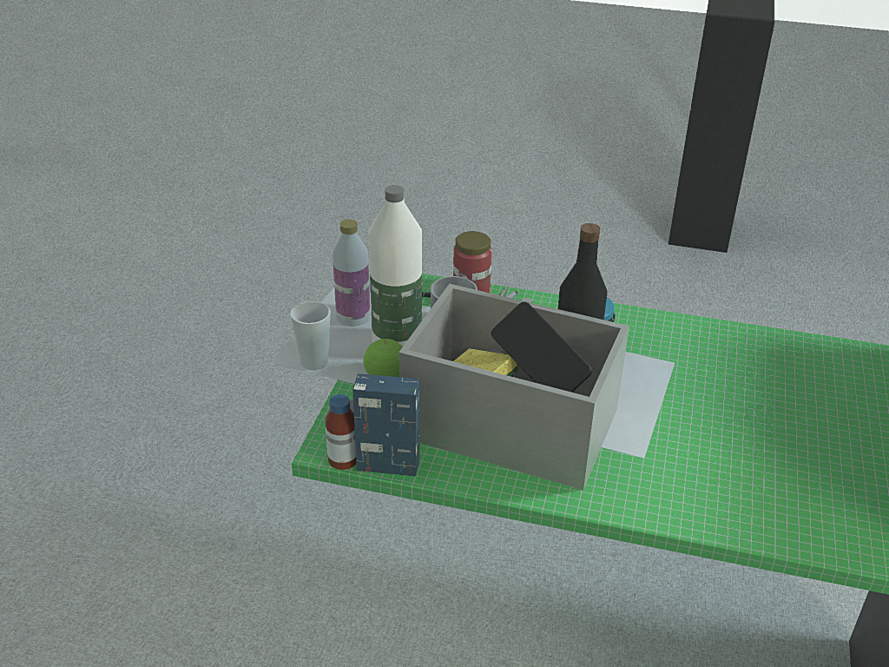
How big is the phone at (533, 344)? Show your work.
Actual size ≈ 15.6 cm
Edge pixels: (505, 316), (576, 388)
Size in pixels = √((576 − 505)² + (388 − 316)²) = 101 px
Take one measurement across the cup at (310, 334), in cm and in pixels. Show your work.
Actual size ≈ 11.6 cm
Edge pixels: (310, 301), (310, 369)
Size in pixels = 369 − 301 = 68 px
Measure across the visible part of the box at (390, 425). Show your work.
Actual size ≈ 9.6 cm
Edge pixels: (354, 425), (418, 425)
Size in pixels = 418 − 354 = 64 px
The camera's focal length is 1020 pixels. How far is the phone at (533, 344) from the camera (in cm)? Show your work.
Depth = focal length × actual size / size in pixels = 1020 × 15.6 / 101 = 157.5 cm
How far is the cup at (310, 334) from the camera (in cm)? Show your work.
Depth = focal length × actual size / size in pixels = 1020 × 11.6 / 68 = 174.0 cm
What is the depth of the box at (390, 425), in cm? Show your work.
Depth = focal length × actual size / size in pixels = 1020 × 9.6 / 64 = 153.0 cm
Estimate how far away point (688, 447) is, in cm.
160.4
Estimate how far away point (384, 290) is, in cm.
169.2
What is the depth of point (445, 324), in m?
1.662
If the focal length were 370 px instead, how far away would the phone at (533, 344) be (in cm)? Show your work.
Depth = focal length × actual size / size in pixels = 370 × 15.6 / 101 = 57.1 cm
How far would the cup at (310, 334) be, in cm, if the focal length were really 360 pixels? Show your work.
Depth = focal length × actual size / size in pixels = 360 × 11.6 / 68 = 61.4 cm
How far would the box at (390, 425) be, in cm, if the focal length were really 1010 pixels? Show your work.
Depth = focal length × actual size / size in pixels = 1010 × 9.6 / 64 = 151.5 cm
